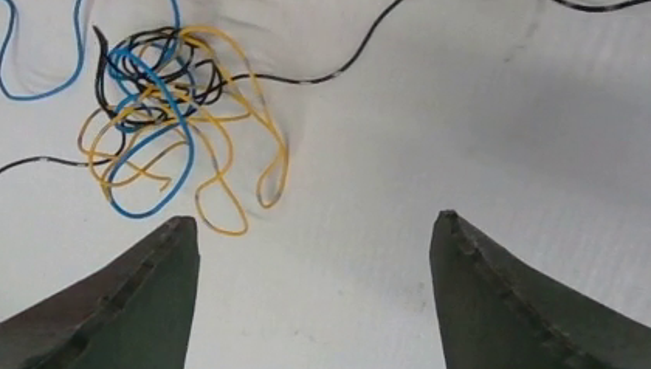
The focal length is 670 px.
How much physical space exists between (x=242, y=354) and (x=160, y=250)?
18.4cm

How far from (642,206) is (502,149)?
0.05 metres

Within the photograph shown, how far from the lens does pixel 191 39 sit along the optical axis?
0.27 m

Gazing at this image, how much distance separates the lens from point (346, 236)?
10.06 inches

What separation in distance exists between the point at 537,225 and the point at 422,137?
0.05m

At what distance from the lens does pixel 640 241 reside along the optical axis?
207 millimetres

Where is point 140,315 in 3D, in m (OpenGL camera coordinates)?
(-0.028, -0.020, -0.101)

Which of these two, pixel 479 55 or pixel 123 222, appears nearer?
pixel 479 55

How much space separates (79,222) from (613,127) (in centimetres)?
24.3

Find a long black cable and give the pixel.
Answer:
(623, 2)

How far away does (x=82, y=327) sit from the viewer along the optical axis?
8.5 centimetres

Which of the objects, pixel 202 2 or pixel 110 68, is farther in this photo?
pixel 110 68

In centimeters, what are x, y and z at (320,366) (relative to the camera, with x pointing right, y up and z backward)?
(-0.3, -7.3, -27.3)

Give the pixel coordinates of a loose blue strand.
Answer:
[13,24]

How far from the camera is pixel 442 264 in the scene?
0.14 metres

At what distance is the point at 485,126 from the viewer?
222 millimetres

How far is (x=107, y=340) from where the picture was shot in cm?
8.7

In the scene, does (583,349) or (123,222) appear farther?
(123,222)

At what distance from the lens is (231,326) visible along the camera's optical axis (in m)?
0.29
